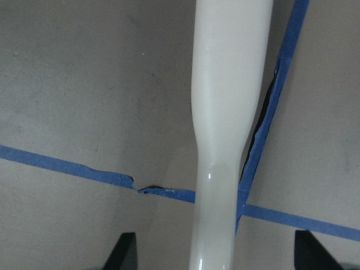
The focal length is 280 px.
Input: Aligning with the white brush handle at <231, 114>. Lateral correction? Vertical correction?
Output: 0.8 centimetres right; 7.2 centimetres up
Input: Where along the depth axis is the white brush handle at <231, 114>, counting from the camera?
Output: approximately 14.9 centimetres
